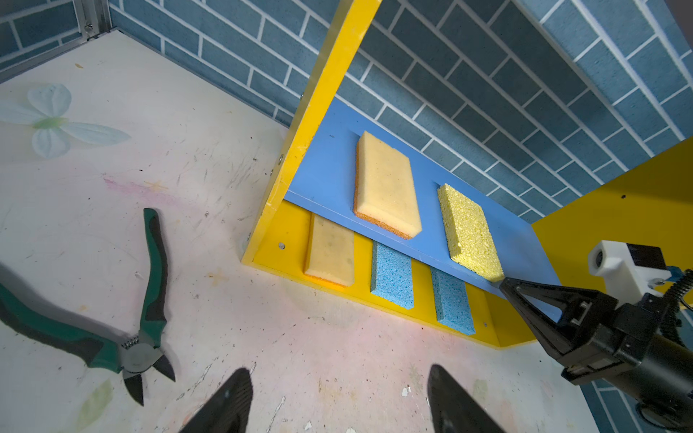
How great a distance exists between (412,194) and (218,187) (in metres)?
0.266

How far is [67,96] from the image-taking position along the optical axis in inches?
12.08

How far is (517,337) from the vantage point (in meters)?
0.451

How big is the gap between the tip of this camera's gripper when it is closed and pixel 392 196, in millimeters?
188

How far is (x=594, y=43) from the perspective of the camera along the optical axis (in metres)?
0.375

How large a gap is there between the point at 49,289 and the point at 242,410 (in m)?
0.259

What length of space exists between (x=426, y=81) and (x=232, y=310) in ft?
1.538

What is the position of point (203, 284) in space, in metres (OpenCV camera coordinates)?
(-0.152, 0.051, 0.276)

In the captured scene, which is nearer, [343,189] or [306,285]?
[343,189]

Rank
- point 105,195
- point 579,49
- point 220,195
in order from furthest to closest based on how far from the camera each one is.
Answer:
point 579,49
point 220,195
point 105,195

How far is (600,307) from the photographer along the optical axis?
0.705 feet

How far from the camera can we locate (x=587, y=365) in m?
0.202

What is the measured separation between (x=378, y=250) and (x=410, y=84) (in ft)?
0.955

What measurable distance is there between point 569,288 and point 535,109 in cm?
37.2

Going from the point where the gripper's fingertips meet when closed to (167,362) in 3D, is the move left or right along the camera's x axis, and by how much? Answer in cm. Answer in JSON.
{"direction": "left", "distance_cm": 15.3}

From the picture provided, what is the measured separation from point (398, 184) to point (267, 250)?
7.24 inches

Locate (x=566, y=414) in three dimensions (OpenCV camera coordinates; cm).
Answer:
(47.6, 34.1, 49.9)

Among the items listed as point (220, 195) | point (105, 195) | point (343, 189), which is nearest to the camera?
point (343, 189)

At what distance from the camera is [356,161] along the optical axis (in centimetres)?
28.6

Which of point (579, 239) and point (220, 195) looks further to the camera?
point (579, 239)

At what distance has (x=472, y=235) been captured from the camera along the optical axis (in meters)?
0.309

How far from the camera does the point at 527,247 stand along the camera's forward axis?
0.430 meters

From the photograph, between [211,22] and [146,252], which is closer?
[146,252]

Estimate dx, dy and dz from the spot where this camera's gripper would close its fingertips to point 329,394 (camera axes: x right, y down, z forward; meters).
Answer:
(-0.008, 0.122, 0.193)

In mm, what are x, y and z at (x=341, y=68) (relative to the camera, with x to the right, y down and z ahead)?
(3, -90, 138)

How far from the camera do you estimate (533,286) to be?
0.253 meters

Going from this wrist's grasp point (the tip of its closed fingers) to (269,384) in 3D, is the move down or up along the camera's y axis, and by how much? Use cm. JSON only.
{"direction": "down", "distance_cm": 9.7}
